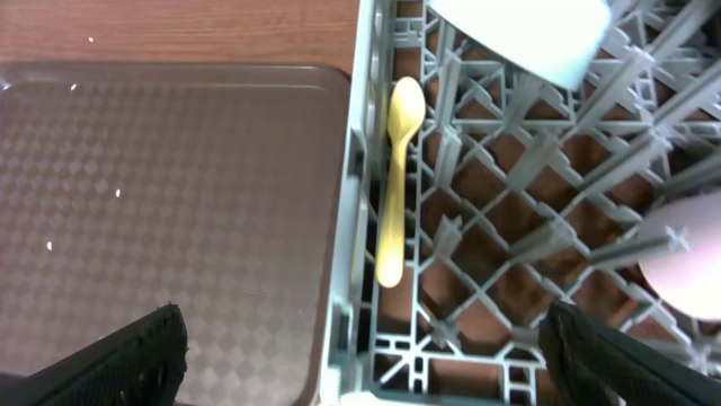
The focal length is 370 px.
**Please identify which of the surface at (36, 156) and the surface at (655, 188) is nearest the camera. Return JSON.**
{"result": "surface at (655, 188)"}

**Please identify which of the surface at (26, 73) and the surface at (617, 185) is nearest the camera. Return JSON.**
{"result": "surface at (617, 185)"}

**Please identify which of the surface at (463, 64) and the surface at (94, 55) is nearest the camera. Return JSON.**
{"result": "surface at (463, 64)"}

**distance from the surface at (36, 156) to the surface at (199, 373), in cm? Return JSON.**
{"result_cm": 27.2}

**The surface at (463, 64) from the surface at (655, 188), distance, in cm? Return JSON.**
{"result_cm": 17.2}

